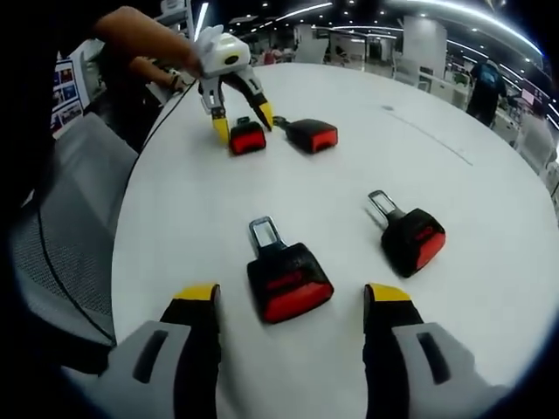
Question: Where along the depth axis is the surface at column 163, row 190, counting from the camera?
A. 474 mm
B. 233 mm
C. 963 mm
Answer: B

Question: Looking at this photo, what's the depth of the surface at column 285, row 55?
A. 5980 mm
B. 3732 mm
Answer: B

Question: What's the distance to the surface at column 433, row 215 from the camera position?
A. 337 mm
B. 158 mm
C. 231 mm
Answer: B

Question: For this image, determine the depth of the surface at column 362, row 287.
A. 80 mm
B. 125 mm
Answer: B

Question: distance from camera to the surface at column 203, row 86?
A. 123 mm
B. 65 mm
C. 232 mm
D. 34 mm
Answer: C

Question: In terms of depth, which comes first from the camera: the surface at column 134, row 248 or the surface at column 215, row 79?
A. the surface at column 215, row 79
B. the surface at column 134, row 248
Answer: B

